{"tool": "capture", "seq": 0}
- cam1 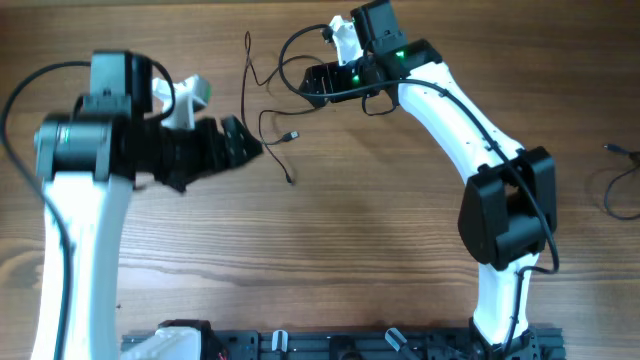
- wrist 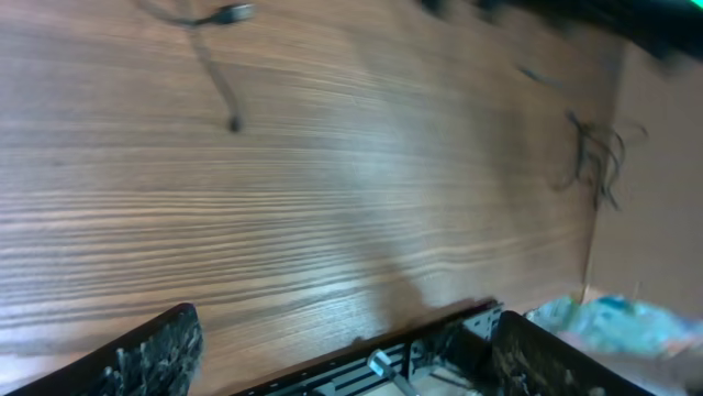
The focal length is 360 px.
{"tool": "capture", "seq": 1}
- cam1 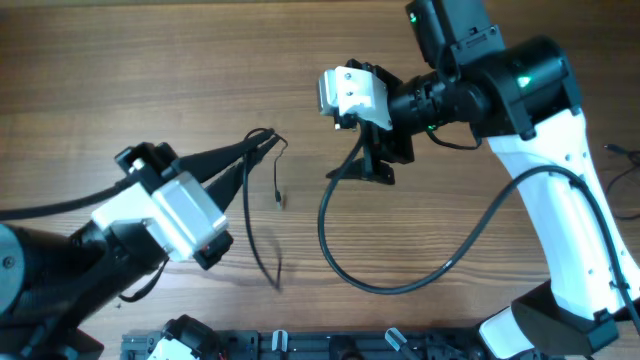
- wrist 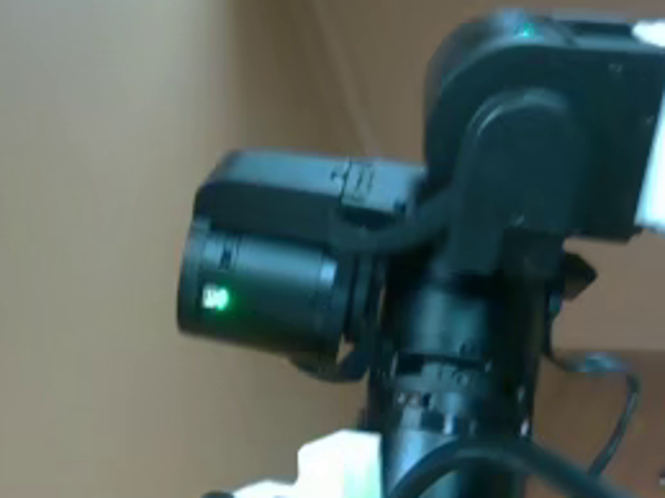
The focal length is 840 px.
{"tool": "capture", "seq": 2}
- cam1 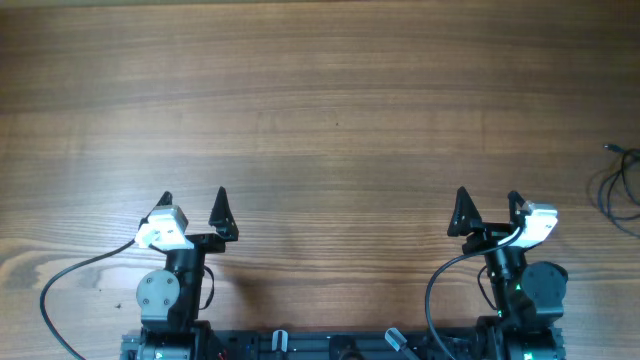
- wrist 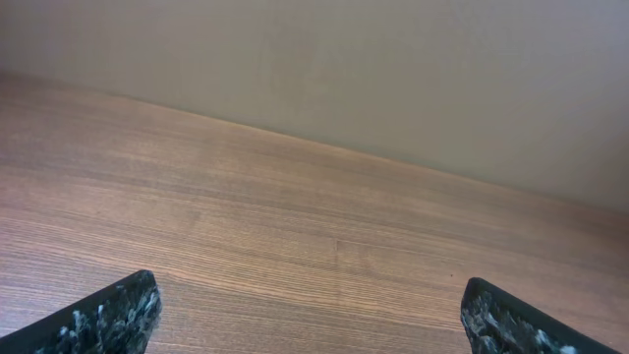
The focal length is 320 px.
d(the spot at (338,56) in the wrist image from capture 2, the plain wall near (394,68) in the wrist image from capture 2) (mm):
103
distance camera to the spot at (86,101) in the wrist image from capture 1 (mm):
799
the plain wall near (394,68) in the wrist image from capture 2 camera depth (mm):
569
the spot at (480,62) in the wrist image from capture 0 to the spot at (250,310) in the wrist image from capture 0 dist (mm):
465
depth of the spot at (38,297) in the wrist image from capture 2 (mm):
242
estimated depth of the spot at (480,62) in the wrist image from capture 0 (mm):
528
